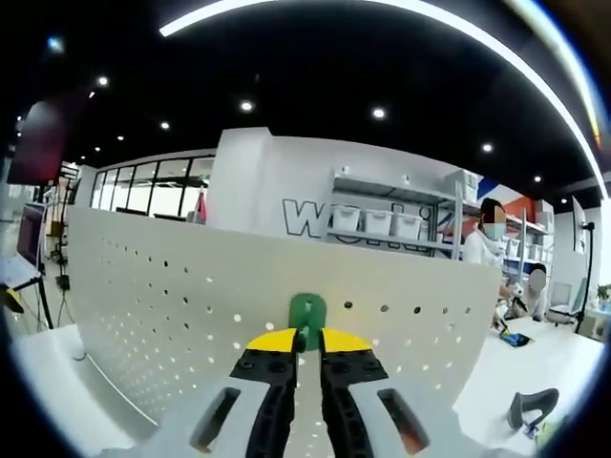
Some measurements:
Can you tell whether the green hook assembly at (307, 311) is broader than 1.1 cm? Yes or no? Yes
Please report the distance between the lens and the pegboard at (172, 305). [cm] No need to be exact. Approx. 14 cm
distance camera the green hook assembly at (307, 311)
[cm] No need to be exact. Approx. 13 cm
